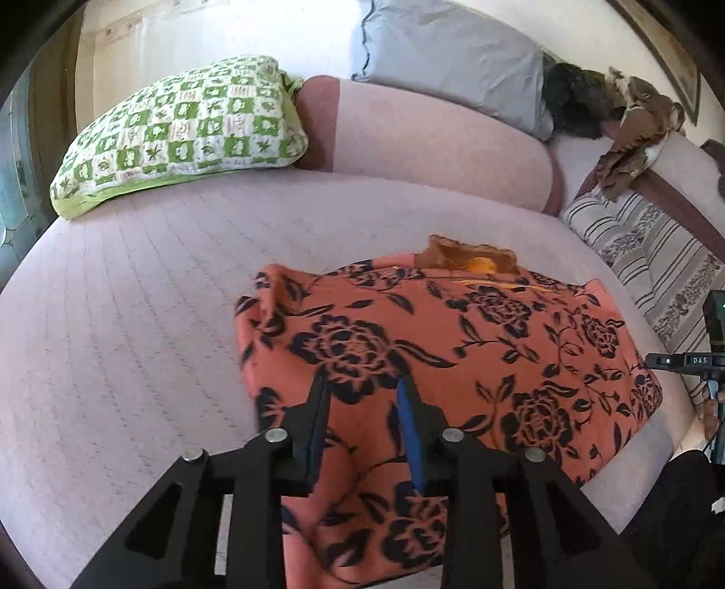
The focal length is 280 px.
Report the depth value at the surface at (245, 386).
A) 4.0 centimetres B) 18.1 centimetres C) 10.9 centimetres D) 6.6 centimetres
B
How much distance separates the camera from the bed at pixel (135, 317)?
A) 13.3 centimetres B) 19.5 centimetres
B
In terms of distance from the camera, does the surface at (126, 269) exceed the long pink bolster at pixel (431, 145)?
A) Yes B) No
B
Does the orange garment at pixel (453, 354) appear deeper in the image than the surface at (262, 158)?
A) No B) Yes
A
